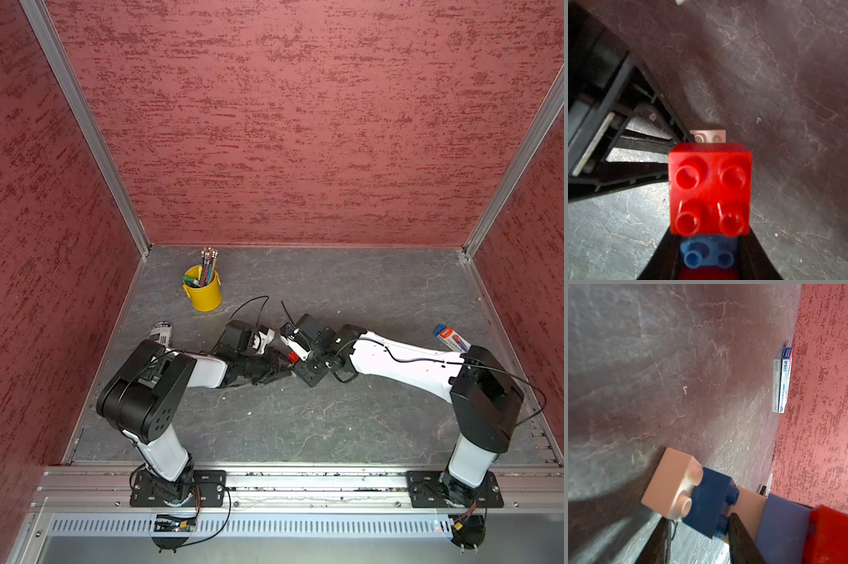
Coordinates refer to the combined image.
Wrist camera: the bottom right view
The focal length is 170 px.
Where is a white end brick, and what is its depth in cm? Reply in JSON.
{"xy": [668, 485], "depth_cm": 9.0}
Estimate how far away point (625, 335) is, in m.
0.07
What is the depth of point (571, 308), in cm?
5.3
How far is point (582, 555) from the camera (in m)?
0.07
